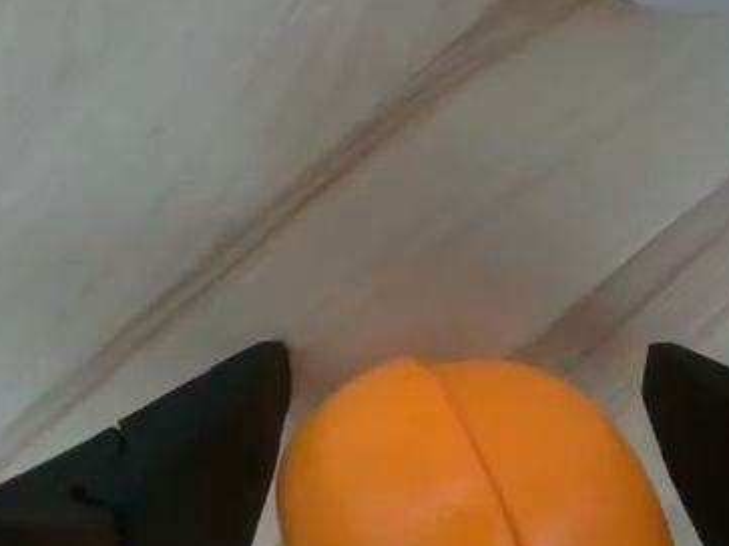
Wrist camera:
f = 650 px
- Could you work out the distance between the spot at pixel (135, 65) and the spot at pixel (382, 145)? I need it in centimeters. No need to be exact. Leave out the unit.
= 4
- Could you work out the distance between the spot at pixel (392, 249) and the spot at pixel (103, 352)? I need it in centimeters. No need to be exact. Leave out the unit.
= 5
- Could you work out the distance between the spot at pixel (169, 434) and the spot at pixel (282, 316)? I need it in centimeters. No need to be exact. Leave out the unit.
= 4
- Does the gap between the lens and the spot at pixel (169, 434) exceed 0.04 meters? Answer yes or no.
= yes
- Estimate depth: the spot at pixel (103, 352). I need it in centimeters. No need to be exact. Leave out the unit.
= 11
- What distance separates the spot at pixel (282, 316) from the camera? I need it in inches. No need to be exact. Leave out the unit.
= 4
